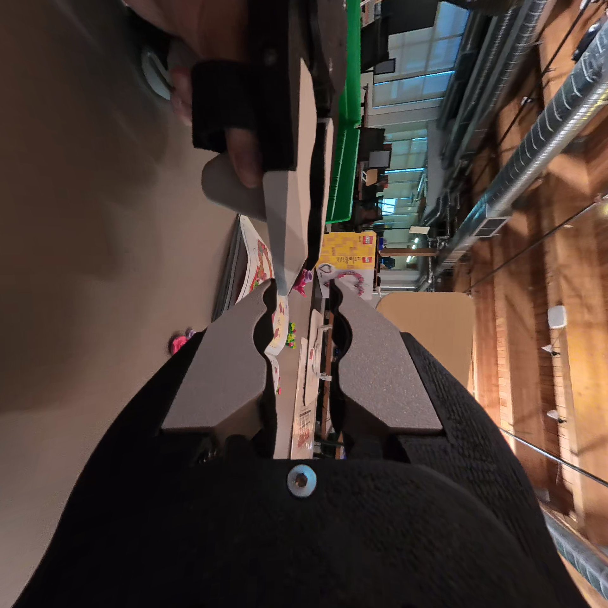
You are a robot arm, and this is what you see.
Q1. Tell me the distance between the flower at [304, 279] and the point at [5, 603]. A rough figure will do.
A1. 19 cm

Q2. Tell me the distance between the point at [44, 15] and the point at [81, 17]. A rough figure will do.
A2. 2 cm

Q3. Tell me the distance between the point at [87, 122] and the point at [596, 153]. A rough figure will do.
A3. 488 cm

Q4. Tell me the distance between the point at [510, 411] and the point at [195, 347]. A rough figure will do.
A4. 514 cm

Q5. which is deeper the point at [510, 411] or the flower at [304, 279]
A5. the point at [510, 411]

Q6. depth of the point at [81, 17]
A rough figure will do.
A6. 12 cm

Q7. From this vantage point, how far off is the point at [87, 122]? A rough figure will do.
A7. 12 cm

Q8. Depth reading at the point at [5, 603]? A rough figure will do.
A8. 10 cm

